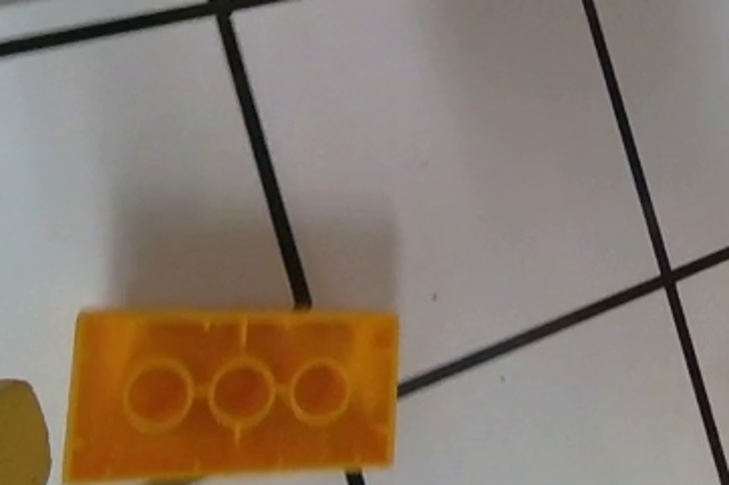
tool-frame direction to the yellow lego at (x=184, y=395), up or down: Down.
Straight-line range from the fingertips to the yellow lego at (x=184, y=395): 0.08 metres.
